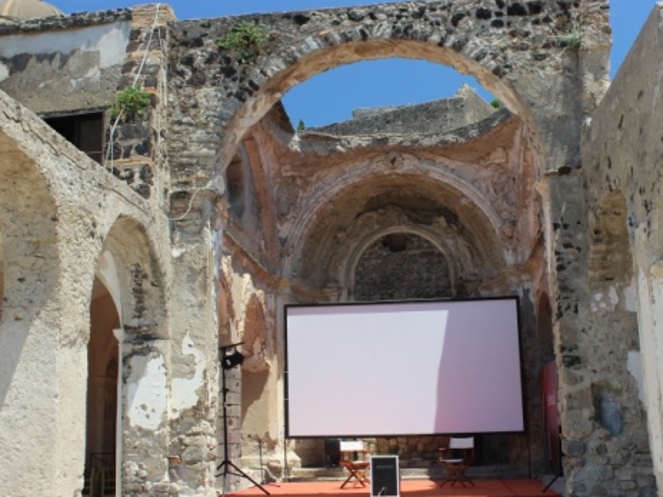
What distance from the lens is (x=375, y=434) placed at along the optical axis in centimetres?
1207

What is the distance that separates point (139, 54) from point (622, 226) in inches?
251

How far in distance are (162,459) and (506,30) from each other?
676 centimetres

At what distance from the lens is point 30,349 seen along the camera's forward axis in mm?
7783

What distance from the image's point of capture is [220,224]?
11.9 meters

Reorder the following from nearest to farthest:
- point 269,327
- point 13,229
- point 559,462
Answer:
point 13,229, point 559,462, point 269,327

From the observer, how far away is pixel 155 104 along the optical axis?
36.6ft

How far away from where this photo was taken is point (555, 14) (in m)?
11.1

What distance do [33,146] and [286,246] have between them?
9027mm

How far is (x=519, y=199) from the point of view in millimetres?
15617

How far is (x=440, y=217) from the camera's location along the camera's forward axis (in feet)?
57.3

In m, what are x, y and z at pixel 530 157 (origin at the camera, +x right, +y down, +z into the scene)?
(3.32, -1.51, 14.65)

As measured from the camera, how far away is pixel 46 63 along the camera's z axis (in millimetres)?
11897

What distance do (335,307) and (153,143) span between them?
350 cm

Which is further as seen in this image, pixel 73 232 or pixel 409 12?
pixel 409 12

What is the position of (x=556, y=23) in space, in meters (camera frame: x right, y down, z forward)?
(2.84, -2.84, 11.10)

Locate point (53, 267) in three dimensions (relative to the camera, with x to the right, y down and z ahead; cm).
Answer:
(-245, 17, 789)

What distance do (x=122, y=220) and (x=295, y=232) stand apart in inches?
272

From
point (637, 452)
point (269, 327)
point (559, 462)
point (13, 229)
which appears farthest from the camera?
point (269, 327)

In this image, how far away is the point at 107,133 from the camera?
11.2 meters

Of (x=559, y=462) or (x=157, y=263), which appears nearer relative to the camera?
(x=157, y=263)

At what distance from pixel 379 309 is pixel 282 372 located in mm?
4130

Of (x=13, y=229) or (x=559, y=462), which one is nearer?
(x=13, y=229)
